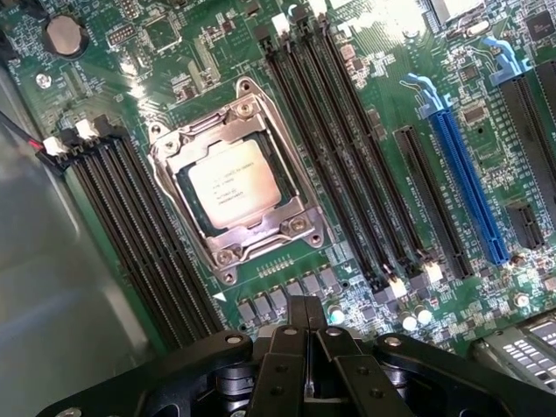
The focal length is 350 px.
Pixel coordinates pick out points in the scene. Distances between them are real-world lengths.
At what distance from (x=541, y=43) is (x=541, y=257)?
0.116 metres

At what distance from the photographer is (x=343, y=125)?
0.186 m

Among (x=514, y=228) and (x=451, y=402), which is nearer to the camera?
(x=451, y=402)

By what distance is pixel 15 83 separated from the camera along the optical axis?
0.195 metres

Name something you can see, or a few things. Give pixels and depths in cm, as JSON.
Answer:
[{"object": "cpu", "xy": [232, 184], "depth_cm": 18.9}, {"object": "green motherboard", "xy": [365, 51], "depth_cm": 18.6}, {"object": "metal-framed socket", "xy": [165, 150], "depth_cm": 19.0}]

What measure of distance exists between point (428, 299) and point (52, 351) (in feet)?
0.638

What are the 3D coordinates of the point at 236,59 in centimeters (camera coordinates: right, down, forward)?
(-2.2, -8.2, 18.9)

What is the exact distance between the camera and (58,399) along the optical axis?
14.4 cm

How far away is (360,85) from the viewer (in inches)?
7.40

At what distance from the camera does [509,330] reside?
0.646 ft

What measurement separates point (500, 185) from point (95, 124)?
221 mm

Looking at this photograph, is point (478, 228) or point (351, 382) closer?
point (351, 382)

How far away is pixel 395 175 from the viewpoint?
0.192 metres

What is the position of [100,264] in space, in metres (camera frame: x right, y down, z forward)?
(-0.104, 0.033, 0.200)

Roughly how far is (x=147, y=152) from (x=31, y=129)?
0.221 ft

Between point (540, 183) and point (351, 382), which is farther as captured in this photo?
point (540, 183)

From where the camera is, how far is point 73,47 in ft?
0.613

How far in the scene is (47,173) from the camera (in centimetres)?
19.3
